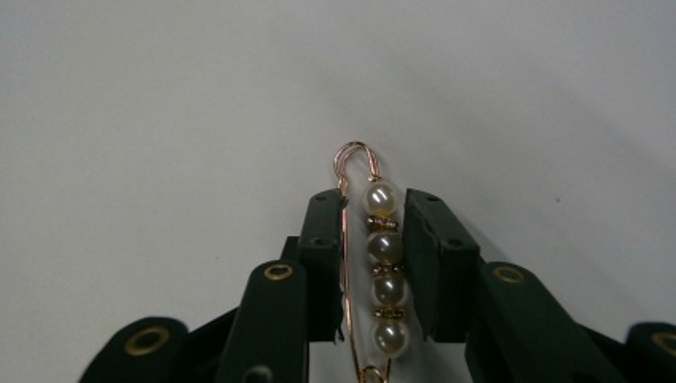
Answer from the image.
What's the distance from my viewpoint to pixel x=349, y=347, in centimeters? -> 8.6 cm.
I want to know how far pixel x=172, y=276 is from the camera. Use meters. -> 0.112 m.
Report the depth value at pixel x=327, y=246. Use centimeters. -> 6.9 cm.
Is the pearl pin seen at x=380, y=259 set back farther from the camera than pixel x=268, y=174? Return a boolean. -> False
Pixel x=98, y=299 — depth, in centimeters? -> 11.3 cm.
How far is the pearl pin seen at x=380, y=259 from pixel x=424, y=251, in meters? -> 0.017 m.
